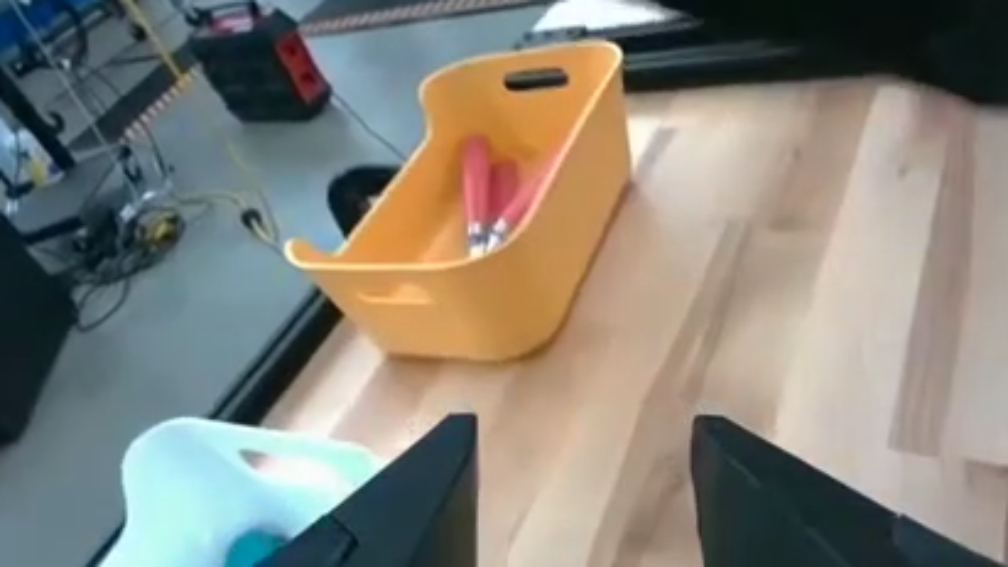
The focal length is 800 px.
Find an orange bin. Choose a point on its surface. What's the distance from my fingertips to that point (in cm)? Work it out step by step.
Where the fingertips would meet: pixel (588, 448), depth ≈ 11.0 cm
Orange bin: pixel (440, 303), depth ≈ 37.8 cm
Forward = object depth - fingertip depth = 37.8 - 11.0 = 26.8 cm
Right of the fingertips ≈ -4.5 cm
Down from the fingertips ≈ -2.2 cm
Distance = √(forward² + right² + down²) = √(26.8² + (-4.5)² + (-2.2)²) = 27.3 cm
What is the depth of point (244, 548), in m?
0.36
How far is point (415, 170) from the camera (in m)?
0.51
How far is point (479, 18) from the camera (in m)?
3.28
